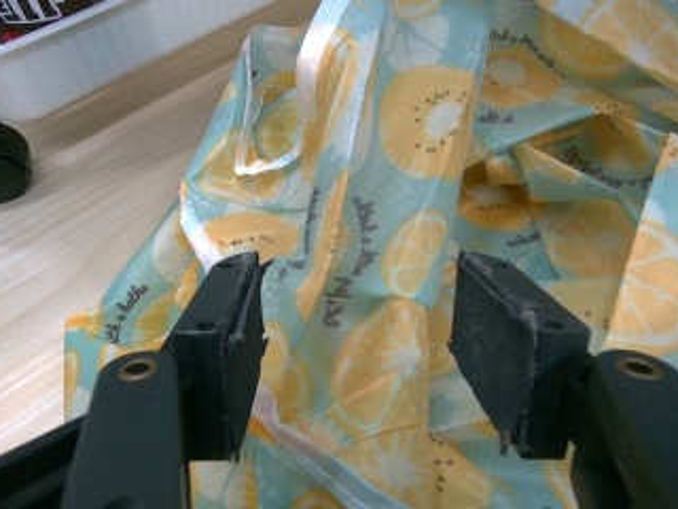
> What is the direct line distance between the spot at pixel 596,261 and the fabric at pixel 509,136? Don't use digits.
Seven centimetres
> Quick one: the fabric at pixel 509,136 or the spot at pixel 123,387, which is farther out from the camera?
The fabric at pixel 509,136
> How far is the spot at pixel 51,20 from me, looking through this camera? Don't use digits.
Twenty centimetres
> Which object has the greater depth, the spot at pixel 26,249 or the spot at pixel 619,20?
The spot at pixel 26,249
